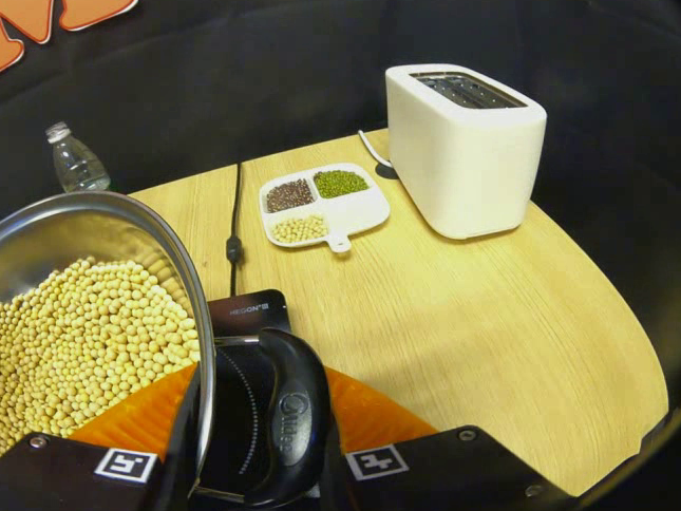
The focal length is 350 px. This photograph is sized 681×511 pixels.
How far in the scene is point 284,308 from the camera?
0.27 metres

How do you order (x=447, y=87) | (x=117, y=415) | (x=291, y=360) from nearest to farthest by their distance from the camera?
(x=117, y=415) < (x=291, y=360) < (x=447, y=87)

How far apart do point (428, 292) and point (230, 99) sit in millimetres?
506

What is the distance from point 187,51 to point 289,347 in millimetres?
571

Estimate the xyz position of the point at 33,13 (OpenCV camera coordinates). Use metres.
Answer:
(-0.463, -0.450, 0.227)

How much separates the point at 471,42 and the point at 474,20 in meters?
0.06

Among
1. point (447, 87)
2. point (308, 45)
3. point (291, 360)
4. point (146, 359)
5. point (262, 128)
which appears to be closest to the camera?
point (291, 360)

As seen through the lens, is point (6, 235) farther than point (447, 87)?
No

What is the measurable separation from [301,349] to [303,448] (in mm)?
47

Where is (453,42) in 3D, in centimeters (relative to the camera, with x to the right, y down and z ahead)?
(27.4, -47.2, 54.5)

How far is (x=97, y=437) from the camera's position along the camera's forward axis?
0.07 meters

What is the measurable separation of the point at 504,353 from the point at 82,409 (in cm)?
30.7

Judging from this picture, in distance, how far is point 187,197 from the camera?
504 mm

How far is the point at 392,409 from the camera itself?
4.16 inches

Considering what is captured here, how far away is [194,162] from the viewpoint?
616 millimetres

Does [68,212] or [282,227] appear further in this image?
[282,227]

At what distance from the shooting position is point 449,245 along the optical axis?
1.183 feet

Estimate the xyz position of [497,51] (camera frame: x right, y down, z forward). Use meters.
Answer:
(0.402, -0.486, 0.575)

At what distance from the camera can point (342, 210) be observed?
16.10 inches

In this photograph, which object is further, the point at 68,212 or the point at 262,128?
the point at 262,128

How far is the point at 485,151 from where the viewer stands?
0.864 ft

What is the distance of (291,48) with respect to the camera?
1.603ft

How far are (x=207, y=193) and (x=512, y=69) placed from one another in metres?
0.76
